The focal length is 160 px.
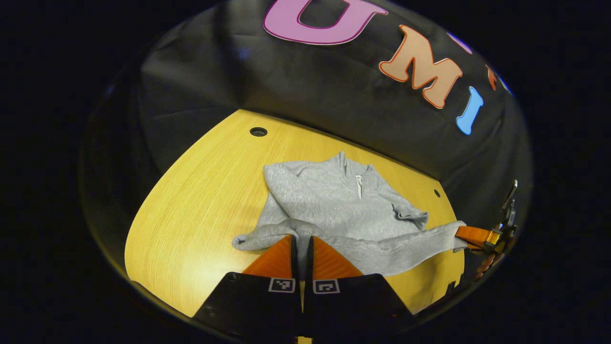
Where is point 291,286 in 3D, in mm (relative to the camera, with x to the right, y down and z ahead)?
(-7, 67, 60)

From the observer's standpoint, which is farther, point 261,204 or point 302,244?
point 261,204

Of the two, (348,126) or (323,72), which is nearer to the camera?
(323,72)

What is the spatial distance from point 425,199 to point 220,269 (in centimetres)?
69.3

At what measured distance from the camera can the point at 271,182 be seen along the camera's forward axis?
28.6 centimetres

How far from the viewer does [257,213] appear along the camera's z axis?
257 millimetres

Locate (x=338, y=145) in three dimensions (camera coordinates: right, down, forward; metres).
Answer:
(0.116, -0.119, 0.520)

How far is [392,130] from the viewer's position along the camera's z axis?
459 mm

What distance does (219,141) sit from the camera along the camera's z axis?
0.36m

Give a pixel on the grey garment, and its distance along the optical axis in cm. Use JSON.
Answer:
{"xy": [334, 210], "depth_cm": 26.9}

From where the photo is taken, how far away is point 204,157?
0.31 m

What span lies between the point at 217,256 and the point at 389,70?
0.60 m

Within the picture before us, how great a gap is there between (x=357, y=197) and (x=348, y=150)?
233 millimetres

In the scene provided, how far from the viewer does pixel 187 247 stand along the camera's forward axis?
0.17 meters

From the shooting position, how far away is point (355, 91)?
36.0cm

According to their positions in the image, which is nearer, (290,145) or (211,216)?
(211,216)

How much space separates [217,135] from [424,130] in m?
0.69

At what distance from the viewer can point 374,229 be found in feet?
0.89
